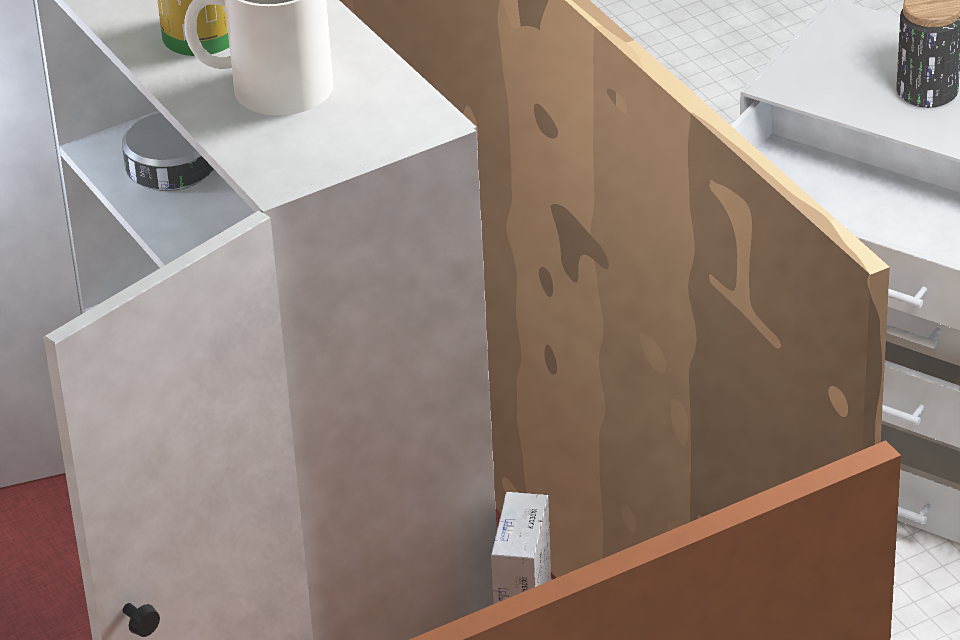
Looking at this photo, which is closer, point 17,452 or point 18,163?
point 18,163

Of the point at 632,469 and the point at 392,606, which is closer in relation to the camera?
the point at 392,606

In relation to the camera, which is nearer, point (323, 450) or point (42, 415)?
point (323, 450)

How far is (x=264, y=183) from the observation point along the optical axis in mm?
2547

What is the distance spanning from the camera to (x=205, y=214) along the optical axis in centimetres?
284.7

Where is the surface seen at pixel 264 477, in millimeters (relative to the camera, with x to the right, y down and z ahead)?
(-182, 133, 2651)

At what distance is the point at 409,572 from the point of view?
283.6 cm

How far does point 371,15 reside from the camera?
3518mm

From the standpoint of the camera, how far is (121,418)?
2487 millimetres

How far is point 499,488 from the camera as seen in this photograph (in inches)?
144.21

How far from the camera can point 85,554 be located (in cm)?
253.4

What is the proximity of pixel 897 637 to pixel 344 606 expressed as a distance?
5.252ft

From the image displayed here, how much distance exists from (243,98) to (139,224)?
25.6cm

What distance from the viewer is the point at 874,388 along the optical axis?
2.779m

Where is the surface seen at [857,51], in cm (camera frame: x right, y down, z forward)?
(53.0, -37.7, 441.2)

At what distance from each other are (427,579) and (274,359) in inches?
13.87

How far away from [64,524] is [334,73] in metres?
0.681
